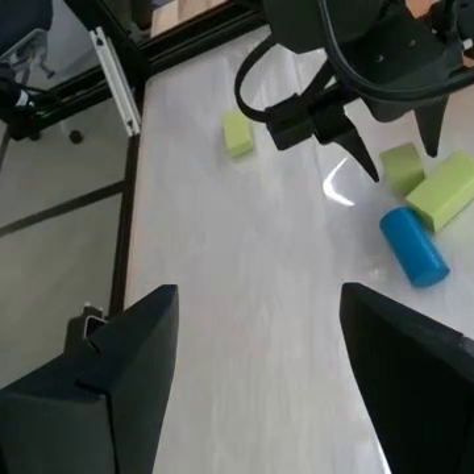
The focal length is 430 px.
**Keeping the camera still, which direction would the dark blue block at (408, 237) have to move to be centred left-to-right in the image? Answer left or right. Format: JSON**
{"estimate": "left"}

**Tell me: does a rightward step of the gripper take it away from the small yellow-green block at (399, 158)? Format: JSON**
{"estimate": false}

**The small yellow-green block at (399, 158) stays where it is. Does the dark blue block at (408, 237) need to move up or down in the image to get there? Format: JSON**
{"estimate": "up"}

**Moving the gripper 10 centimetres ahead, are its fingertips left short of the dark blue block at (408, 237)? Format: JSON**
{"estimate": true}

